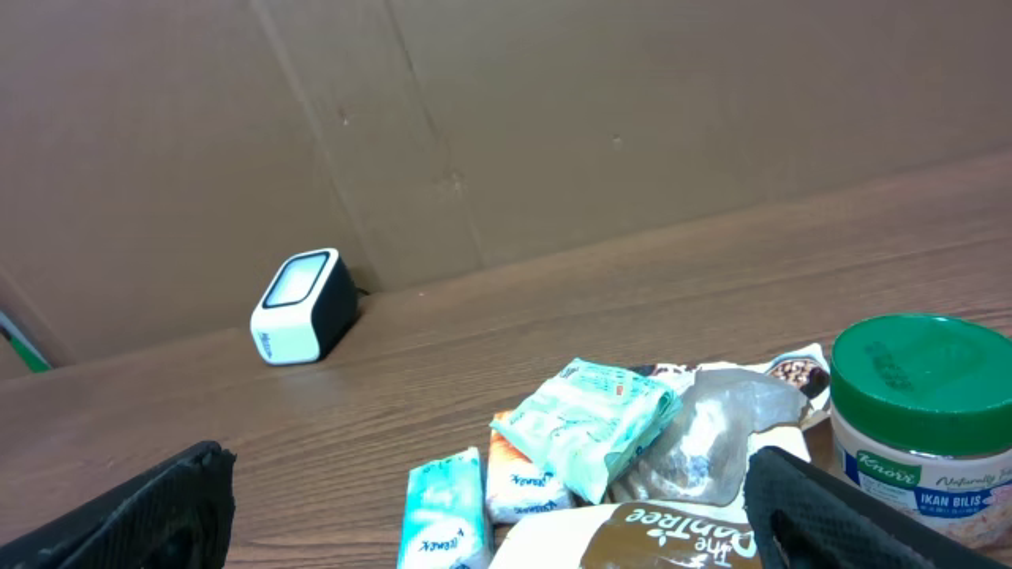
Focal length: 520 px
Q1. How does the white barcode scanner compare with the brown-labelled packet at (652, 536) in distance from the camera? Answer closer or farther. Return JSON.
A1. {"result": "farther"}

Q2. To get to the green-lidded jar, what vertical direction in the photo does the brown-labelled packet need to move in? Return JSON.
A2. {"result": "up"}

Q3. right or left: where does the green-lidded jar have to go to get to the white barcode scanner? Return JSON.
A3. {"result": "left"}

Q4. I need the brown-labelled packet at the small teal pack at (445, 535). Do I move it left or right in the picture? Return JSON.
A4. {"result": "left"}

